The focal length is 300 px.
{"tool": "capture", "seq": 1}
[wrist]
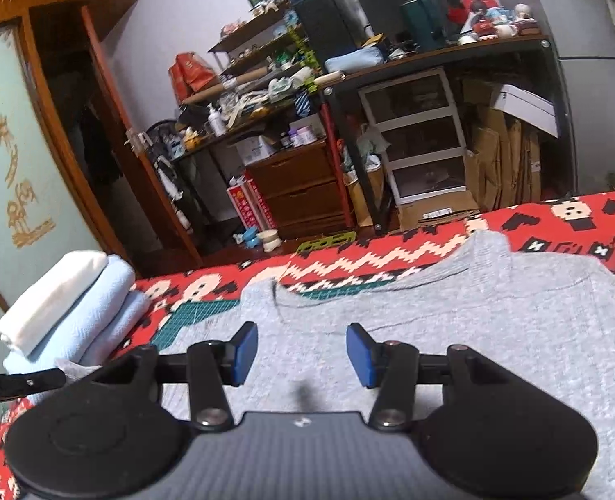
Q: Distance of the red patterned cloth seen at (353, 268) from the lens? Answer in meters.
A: 0.33
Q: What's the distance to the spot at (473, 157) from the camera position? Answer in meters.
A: 1.21
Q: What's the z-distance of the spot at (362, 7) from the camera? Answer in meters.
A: 1.19
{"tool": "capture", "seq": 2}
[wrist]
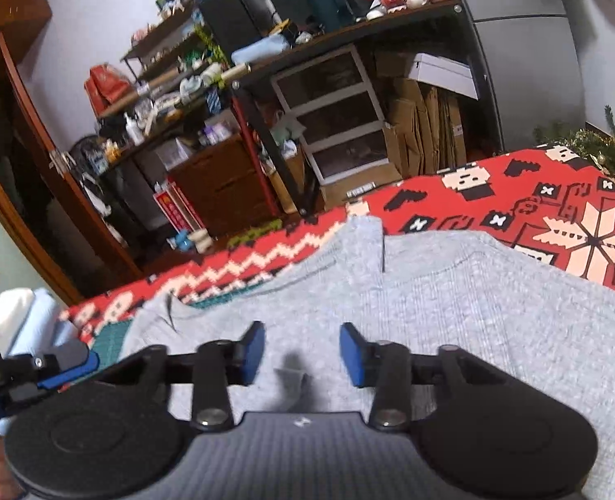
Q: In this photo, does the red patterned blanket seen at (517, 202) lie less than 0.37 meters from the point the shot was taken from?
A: Yes.
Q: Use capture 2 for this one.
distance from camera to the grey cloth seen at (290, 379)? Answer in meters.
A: 0.17
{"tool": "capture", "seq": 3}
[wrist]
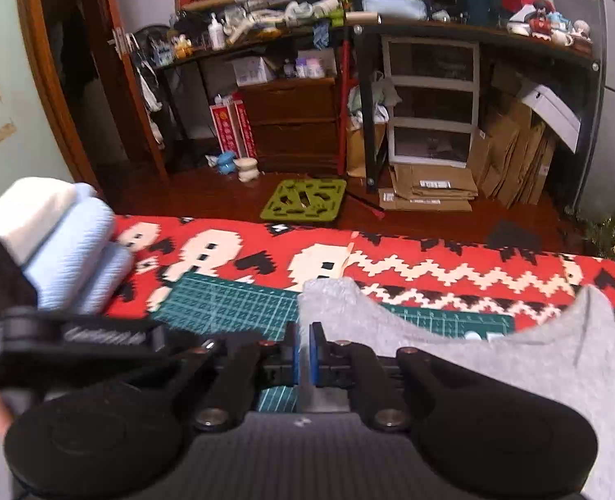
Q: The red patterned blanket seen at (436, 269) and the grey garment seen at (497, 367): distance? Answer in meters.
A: 0.11
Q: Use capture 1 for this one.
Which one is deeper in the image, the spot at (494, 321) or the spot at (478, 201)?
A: spot at (478, 201)
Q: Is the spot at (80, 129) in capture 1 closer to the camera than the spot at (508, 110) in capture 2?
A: No.
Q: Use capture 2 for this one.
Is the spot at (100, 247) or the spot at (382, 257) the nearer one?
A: spot at (382, 257)
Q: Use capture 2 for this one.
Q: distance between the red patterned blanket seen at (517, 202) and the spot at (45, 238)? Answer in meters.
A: 3.44
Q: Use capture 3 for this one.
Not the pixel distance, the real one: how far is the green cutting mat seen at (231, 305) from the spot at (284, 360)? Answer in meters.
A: 0.17
